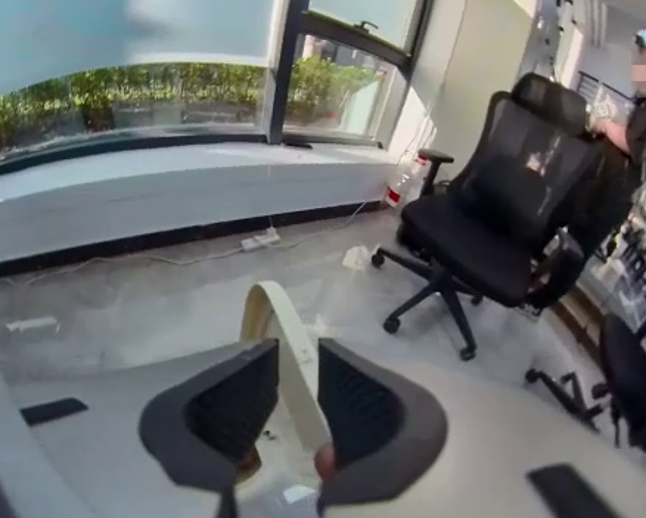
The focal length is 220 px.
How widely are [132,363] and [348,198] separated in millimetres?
1305

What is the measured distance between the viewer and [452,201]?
88.0cm

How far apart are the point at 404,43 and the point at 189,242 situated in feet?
5.80

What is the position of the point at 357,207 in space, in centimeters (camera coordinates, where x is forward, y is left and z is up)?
(142.2, -23.1, 33.5)

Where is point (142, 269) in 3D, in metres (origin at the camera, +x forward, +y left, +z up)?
(0.766, 0.756, -0.066)

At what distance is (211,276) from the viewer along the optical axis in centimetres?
85.3

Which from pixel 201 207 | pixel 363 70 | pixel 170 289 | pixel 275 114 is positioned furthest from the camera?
pixel 363 70

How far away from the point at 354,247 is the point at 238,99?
1.00 metres

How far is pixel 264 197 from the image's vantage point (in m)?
0.99

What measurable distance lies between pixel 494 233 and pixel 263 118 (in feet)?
3.99

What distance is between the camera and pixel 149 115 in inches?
27.95

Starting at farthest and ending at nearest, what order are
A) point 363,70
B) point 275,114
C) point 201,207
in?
point 363,70 > point 275,114 > point 201,207

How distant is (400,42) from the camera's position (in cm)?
99.3

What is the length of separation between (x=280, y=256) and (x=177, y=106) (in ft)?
2.91

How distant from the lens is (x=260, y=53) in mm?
760

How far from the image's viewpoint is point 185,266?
0.84 m

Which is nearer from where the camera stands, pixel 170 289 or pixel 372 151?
pixel 170 289

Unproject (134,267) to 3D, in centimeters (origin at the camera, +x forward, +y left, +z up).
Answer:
(75.6, 79.2, -6.2)

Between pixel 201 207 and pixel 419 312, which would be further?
pixel 419 312

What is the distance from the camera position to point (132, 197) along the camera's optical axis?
0.64 metres

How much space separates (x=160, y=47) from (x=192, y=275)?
3.283 feet

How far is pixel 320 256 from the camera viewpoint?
110.3cm

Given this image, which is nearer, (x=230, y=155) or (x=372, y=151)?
(x=230, y=155)
